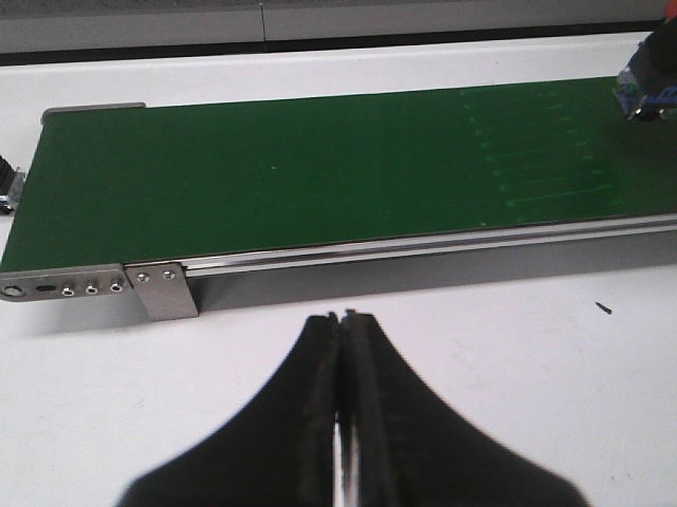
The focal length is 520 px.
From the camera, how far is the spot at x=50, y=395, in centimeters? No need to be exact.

It's roughly 34 cm from the lens.

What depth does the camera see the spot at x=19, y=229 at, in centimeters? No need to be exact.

It's 34 cm away.

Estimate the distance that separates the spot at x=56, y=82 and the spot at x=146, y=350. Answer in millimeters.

Close to 331 mm.

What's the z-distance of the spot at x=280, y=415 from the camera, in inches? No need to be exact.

3 in from the camera.

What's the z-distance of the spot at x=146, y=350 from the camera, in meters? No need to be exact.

Maybe 0.36 m.

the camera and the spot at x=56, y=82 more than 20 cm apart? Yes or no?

Yes

